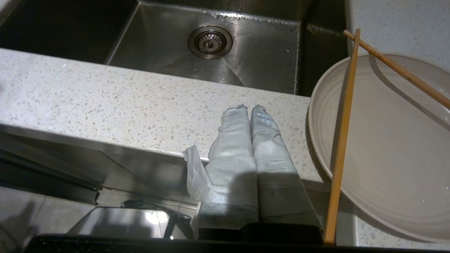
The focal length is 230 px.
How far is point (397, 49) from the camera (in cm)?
28.8
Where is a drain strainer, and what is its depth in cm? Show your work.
Pixel: (210, 42)
Edge pixels: (188, 42), (232, 42)
Apparent size = 232 - 188 = 44 px
Real size ≈ 11.6 cm
Distance from the camera = focal length · real size / apparent size = 230 · 11.6 / 44 = 60.6 cm
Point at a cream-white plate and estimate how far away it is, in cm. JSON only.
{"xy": [396, 179], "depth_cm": 21.3}
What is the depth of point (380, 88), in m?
0.256
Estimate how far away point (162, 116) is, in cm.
24.0
